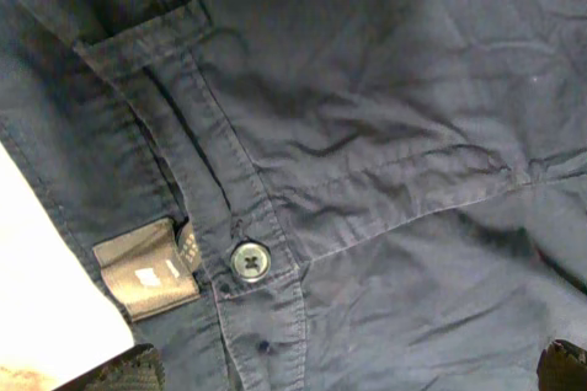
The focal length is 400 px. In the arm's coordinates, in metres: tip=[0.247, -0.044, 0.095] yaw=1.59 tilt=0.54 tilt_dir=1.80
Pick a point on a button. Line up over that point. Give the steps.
Button: pixel (249, 256)
Where the gripper would land: (230, 225)
Gap right in the image ≈ 0.007 m
Gap up in the image ≈ -0.015 m
Image right, in the arm's axes = (cos(yaw), sin(yaw)) = (cos(1.59), sin(1.59)) = (-0.019, 1.000)
Image up, in the arm's axes = (-sin(yaw), cos(yaw)) = (-1.000, -0.019)
Move = gap right × image right + gap up × image up = 0.007 × (-0.019, 1.000) + (-0.015) × (-1.000, -0.019) = (0.015, 0.007) m
Goal = tip + move = (0.247, -0.044) + (0.015, 0.007) = (0.262, -0.037) m
Length of the move = √(0.015² + 0.007²) = 0.017 m
Lined up already (within 0.02 m)? 0.017 < 0.02, so yes
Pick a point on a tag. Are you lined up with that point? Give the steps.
Tag: pixel (145, 272)
Where the gripper would land: (230, 225)
Gap right in the image ≈ -0.037 m
Gap up in the image ≈ -0.014 m
Image right, in the arm's axes = (cos(yaw), sin(yaw)) = (cos(1.59), sin(1.59)) = (-0.019, 1.000)
Image up, in the arm's axes = (-sin(yaw), cos(yaw)) = (-1.000, -0.019)
Move = gap right × image right + gap up × image up = -0.037 × (-0.019, 1.000) + (-0.014) × (-1.000, -0.019) = (0.015, -0.037) m
Goal = tip + move = (0.247, -0.044) + (0.015, -0.037) = (0.262, -0.081) m
Length of the move = √(0.015² + (-0.037)²) = 0.040 m
Lined up (within 0.02 m)? 0.040 ≥ 0.02, so no
